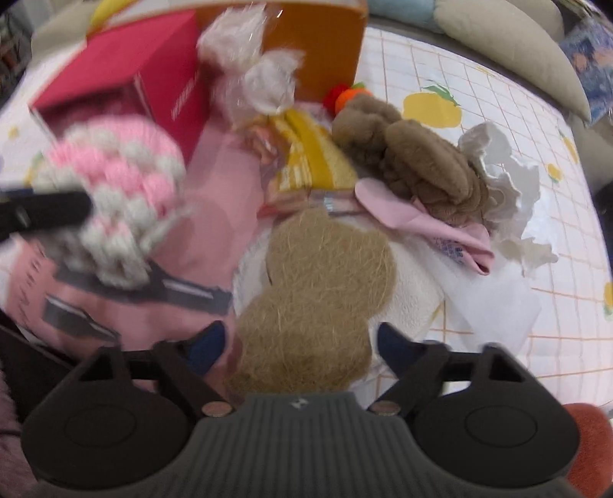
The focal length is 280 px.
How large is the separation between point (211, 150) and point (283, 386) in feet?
0.713

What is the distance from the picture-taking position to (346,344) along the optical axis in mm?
126

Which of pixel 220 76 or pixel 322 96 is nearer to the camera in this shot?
pixel 220 76

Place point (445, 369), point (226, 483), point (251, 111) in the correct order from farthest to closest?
point (251, 111), point (445, 369), point (226, 483)

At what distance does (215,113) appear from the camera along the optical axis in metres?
0.263

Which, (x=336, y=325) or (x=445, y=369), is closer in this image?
(x=445, y=369)

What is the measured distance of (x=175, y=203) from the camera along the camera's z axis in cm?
13.8

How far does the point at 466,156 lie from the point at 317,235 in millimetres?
129

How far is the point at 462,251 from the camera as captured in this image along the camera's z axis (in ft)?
0.576

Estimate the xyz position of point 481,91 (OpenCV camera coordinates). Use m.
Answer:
(0.284, -0.264, 0.331)

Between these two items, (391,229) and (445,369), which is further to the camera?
(391,229)

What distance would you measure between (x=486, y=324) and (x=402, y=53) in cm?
40.8

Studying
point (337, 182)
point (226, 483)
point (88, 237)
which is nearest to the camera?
point (226, 483)

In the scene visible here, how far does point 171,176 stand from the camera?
0.134 metres

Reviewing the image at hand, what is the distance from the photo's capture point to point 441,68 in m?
0.342

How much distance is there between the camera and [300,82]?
0.239m

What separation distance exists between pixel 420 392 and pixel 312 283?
80mm

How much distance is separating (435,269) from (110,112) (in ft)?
0.824

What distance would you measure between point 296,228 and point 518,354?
216 mm

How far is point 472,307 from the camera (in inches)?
7.09

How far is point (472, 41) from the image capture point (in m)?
0.357

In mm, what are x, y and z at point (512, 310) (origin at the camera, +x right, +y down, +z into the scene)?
(168, 42, 182)

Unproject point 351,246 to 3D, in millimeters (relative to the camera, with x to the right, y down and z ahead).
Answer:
(25, -6, 144)
